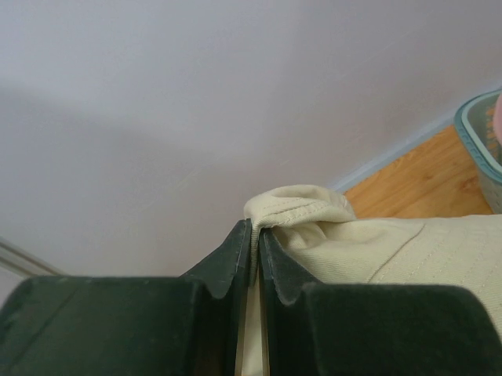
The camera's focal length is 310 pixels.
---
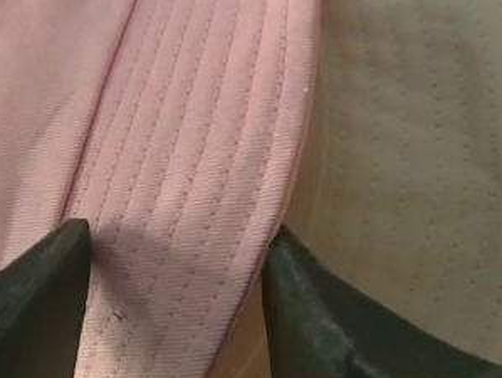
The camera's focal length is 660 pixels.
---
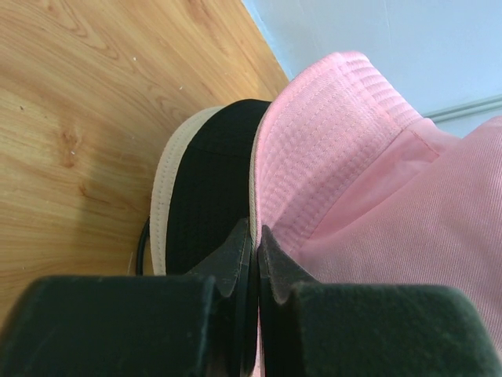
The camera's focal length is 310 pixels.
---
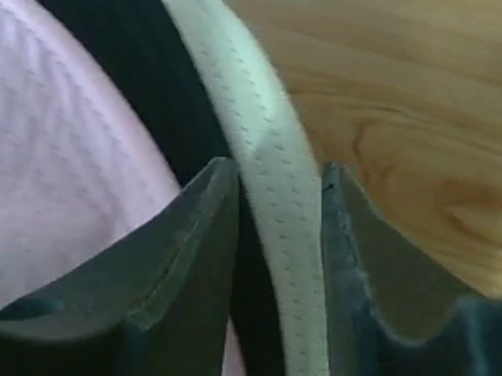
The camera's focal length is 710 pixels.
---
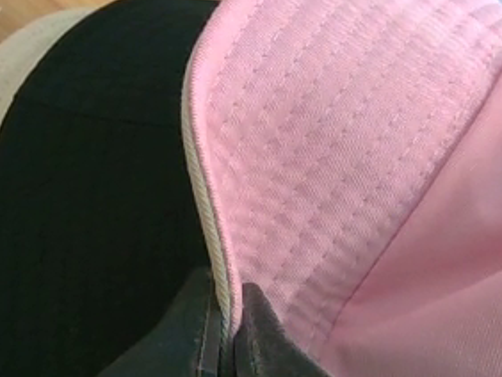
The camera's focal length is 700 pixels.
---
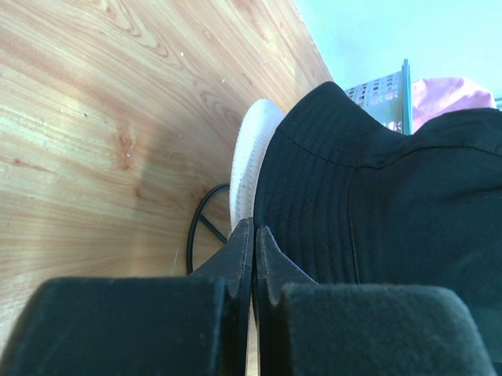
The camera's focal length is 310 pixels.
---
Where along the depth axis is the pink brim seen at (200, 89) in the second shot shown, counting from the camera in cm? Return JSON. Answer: {"estimate_cm": 14.9}
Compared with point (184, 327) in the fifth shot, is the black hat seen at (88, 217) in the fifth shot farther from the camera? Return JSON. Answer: {"estimate": true}
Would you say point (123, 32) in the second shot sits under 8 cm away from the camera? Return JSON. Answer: {"estimate": false}
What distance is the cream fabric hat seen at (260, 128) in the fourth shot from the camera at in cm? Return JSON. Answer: {"estimate_cm": 15.7}
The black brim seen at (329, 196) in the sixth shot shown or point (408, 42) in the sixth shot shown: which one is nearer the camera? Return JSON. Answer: {"estimate": "black brim seen at (329, 196) in the sixth shot shown"}
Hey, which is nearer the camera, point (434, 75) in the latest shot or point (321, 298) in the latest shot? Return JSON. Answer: {"estimate": "point (321, 298) in the latest shot"}
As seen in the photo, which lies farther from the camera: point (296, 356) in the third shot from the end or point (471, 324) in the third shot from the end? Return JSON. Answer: {"estimate": "point (296, 356) in the third shot from the end"}
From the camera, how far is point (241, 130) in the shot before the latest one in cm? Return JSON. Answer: {"estimate_cm": 15.4}
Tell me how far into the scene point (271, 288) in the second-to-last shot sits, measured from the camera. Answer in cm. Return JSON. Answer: {"estimate_cm": 16.2}
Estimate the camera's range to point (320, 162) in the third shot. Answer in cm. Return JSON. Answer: {"estimate_cm": 19.6}
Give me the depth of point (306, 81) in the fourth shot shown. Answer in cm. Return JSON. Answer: {"estimate_cm": 27.8}
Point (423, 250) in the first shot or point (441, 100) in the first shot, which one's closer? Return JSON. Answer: {"estimate": "point (423, 250) in the first shot"}
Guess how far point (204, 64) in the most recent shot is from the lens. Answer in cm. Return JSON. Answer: {"estimate_cm": 30.9}
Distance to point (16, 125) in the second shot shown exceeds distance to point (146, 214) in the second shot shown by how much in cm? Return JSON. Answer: {"estimate_cm": 2.2}
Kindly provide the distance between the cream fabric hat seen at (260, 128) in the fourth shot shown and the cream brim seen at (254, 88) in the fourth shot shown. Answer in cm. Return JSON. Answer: {"estimate_cm": 1.0}
